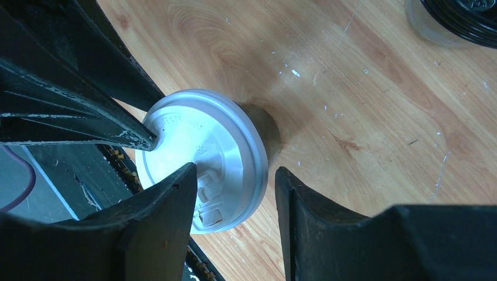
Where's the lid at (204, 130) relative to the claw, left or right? left
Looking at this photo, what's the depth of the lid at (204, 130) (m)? 0.137 m
